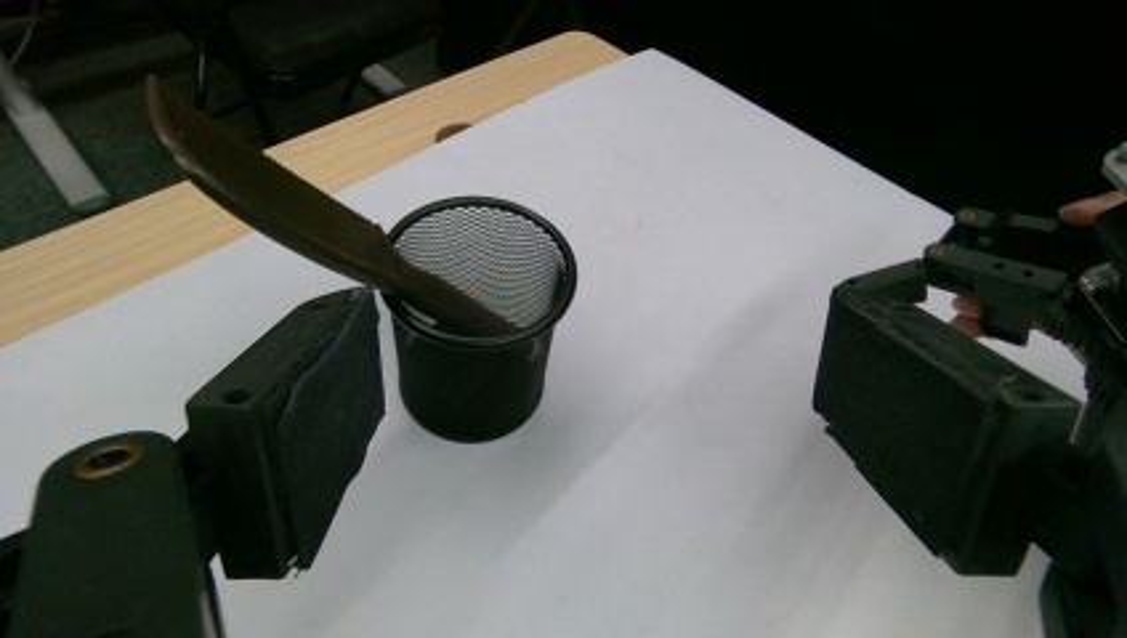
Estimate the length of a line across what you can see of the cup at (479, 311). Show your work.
Physical span ≈ 12.6 cm
Edges: (479, 198), (479, 439)
Apparent span = 439 - 198 = 241 px
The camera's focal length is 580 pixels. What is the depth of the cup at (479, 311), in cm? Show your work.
Distance = focal length * physical span / apparent span = 580 * 12.6 / 241 = 30.3 cm
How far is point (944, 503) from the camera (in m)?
0.075
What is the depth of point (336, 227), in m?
0.217
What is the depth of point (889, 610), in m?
0.290
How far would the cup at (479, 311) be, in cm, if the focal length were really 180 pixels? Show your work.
Distance = focal length * physical span / apparent span = 180 * 12.6 / 241 = 9.4 cm
